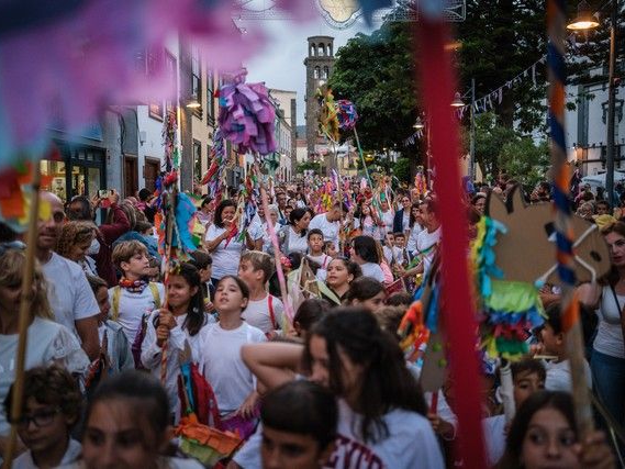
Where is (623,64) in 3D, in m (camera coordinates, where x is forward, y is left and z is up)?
(40.72, -16.76, 9.18)

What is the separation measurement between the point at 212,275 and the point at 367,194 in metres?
6.55

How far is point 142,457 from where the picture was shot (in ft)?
7.36

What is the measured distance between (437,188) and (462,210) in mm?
61

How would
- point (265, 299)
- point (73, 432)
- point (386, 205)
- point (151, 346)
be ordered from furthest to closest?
point (386, 205)
point (265, 299)
point (151, 346)
point (73, 432)

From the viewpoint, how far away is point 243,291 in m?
4.35

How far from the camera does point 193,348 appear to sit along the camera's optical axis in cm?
426

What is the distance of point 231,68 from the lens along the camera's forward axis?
191 centimetres

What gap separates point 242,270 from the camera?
5361 millimetres

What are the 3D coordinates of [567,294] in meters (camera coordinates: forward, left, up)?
(1.76, -0.59, -0.14)

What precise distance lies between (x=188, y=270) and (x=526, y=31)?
766 inches

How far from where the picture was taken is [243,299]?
171 inches

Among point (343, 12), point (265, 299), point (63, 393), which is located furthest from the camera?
point (265, 299)

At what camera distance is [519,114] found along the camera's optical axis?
25432 millimetres

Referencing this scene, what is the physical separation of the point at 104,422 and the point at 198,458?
1.22 m

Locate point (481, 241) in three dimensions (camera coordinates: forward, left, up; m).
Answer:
(2.77, -0.62, -0.02)

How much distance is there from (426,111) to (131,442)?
4.72 feet

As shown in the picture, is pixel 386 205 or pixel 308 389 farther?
pixel 386 205

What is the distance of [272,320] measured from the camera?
203 inches

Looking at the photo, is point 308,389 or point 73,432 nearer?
point 308,389

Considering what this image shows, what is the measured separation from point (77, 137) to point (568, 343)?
1.36 meters

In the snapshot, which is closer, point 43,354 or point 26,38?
point 26,38

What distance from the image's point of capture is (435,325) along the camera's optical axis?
8.73 ft
